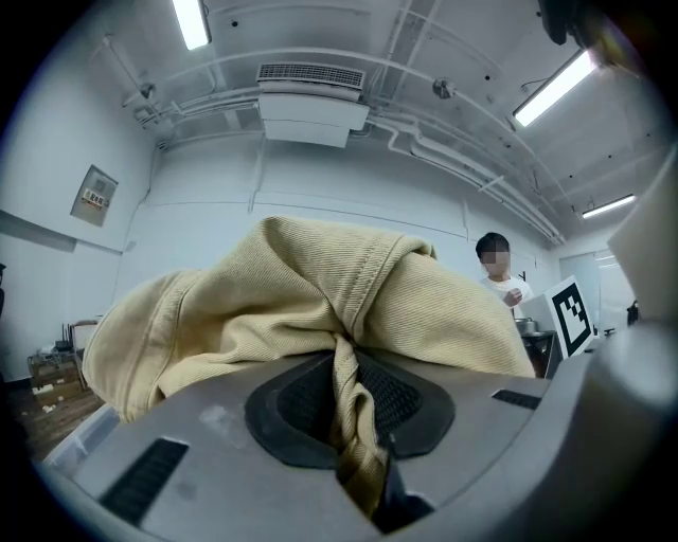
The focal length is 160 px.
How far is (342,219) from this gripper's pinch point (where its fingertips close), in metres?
1.540

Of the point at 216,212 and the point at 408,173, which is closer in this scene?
the point at 216,212

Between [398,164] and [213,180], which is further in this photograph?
[398,164]

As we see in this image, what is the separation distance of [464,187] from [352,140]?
1.777 meters

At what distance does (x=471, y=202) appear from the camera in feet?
6.259

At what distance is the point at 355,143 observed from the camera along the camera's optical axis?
167.1 centimetres

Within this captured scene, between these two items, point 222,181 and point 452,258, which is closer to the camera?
point 222,181

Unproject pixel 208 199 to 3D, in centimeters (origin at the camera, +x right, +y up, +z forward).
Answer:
(-143.4, 75.6, 133.1)

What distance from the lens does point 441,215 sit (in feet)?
5.793

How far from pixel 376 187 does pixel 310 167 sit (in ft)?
2.491

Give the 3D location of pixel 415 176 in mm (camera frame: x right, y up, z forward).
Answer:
(935, 1201, 1769)

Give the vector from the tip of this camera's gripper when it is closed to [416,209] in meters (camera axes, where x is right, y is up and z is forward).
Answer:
(0.862, 0.770, 1.601)

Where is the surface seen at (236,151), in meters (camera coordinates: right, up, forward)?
(-1.245, 1.396, 1.425)

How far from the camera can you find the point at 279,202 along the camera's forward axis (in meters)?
1.462

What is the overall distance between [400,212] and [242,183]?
1.755m

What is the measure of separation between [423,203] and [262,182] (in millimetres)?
1845

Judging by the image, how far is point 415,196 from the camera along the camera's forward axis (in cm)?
173.1

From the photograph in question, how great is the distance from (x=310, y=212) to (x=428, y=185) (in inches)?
60.73

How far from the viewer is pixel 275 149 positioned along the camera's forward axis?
4.970 feet

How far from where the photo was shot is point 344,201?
157.3 centimetres

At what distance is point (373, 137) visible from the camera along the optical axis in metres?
1.667

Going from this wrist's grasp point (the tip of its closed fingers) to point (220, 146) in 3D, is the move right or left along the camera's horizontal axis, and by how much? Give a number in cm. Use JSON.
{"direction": "left", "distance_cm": 150.9}

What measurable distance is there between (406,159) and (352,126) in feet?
3.117

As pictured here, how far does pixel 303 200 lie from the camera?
1506mm
